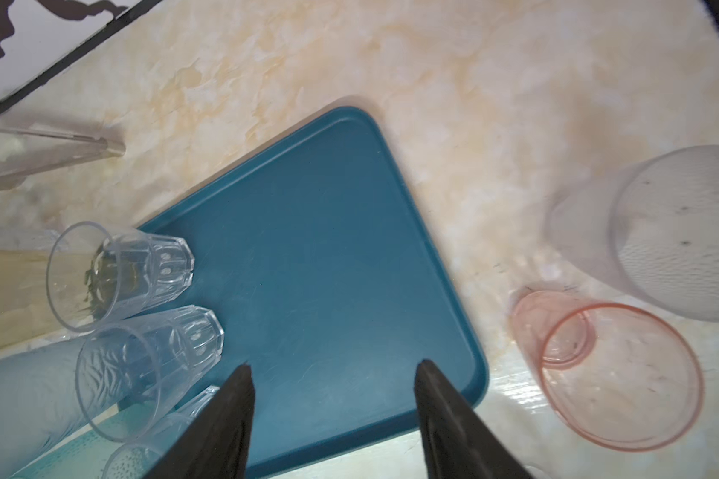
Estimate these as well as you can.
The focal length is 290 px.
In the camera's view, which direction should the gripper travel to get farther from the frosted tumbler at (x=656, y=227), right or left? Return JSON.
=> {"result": "left"}
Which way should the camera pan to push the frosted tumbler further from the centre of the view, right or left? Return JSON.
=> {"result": "left"}
